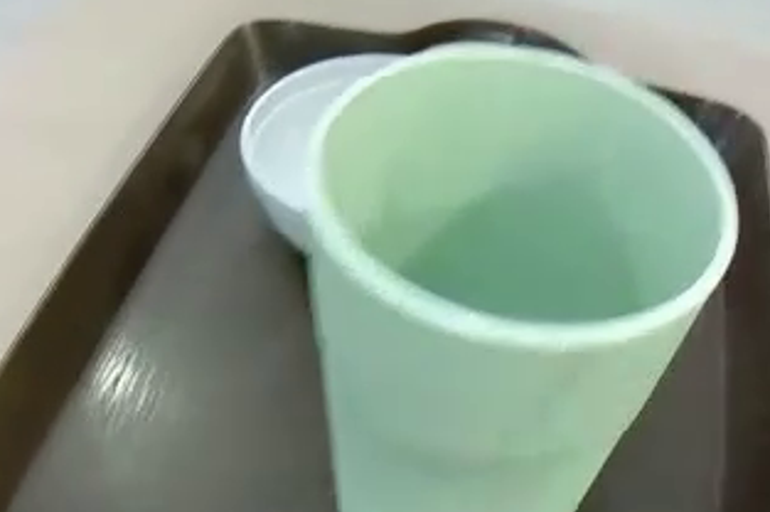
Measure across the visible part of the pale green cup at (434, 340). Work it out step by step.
Actual size ≈ 13.1 cm
Opposite edges: (337, 498), (602, 69)
Size in pixels = √((602 - 337)² + (498 - 69)²) = 504 px
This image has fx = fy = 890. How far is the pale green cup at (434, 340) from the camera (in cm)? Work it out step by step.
Depth = focal length · actual size / size in pixels = 890 · 13.1 / 504 = 23.1 cm
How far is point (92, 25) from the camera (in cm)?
51.6
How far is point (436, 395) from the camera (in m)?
0.166
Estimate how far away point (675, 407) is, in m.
0.341
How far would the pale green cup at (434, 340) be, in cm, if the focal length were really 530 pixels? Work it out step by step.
Depth = focal length · actual size / size in pixels = 530 · 13.1 / 504 = 13.8 cm
